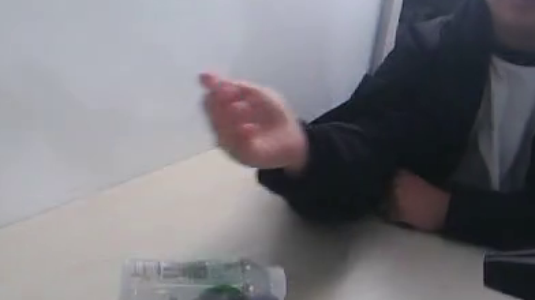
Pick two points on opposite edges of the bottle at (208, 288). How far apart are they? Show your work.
Real size ~ 17.5 cm
Opposite edges: (122, 288), (285, 288)
Size in the image = 285 - 122 = 163 px
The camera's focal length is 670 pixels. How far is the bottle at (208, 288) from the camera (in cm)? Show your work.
Distance = focal length * real size / size in the image = 670 * 17.5 / 163 = 71.9 cm
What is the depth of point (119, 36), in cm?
92.0
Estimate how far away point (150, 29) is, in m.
0.97
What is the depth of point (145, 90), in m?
1.00
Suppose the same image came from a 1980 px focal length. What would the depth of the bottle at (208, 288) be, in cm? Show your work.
Distance = focal length * real size / size in the image = 1980 * 17.5 / 163 = 212.6 cm
